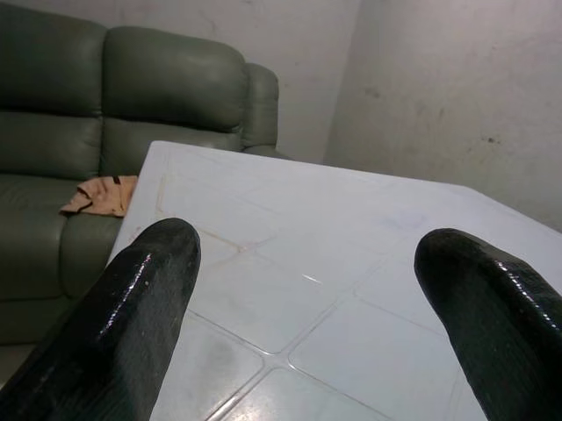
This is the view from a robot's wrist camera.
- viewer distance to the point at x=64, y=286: 0.883 meters
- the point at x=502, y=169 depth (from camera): 0.943 meters
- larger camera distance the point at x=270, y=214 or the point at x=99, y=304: The point at x=270, y=214
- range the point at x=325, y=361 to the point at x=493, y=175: 0.914 meters
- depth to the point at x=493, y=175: 0.968 meters
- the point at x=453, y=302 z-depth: 0.086 meters
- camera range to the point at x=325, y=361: 0.262 meters
